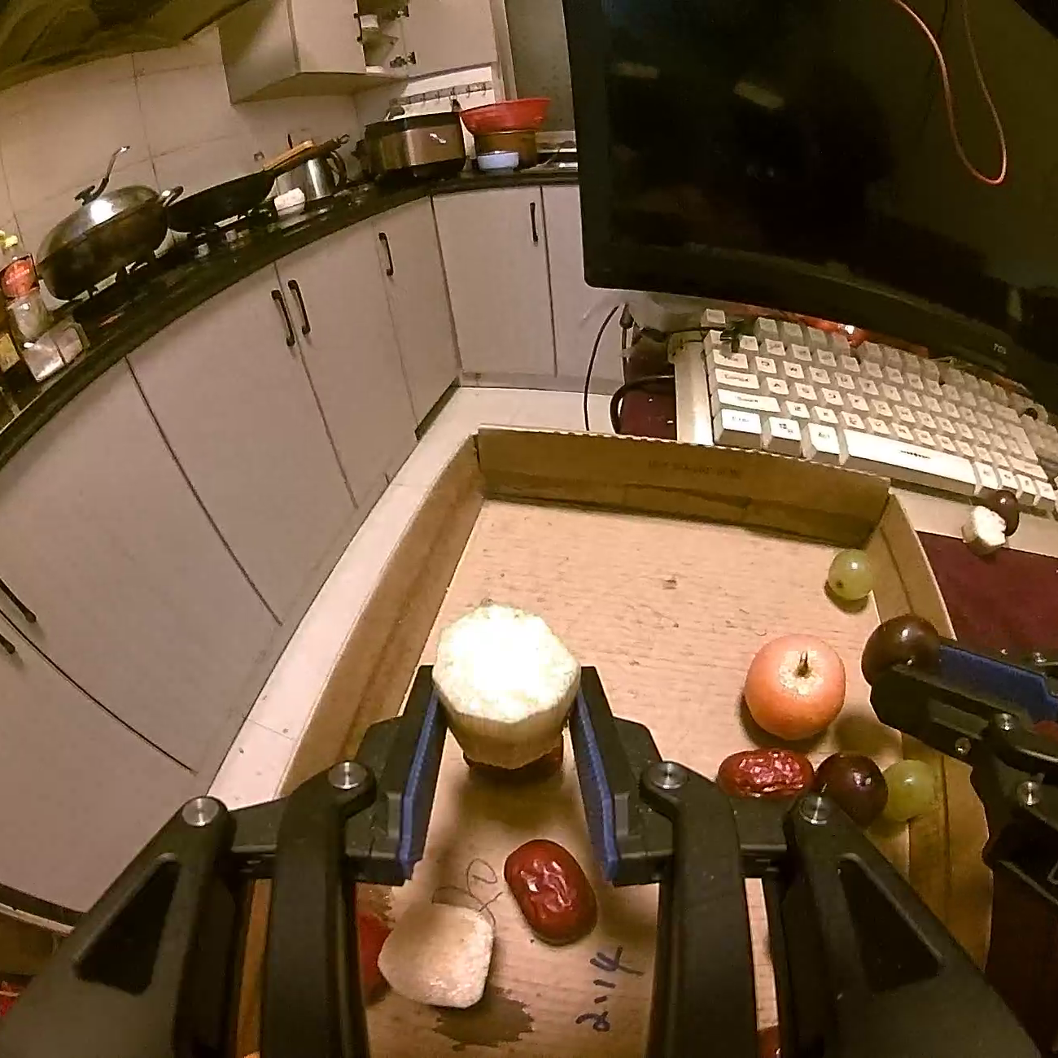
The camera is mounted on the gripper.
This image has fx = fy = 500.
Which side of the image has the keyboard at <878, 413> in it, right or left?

right

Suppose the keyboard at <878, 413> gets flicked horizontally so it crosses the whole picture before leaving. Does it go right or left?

left

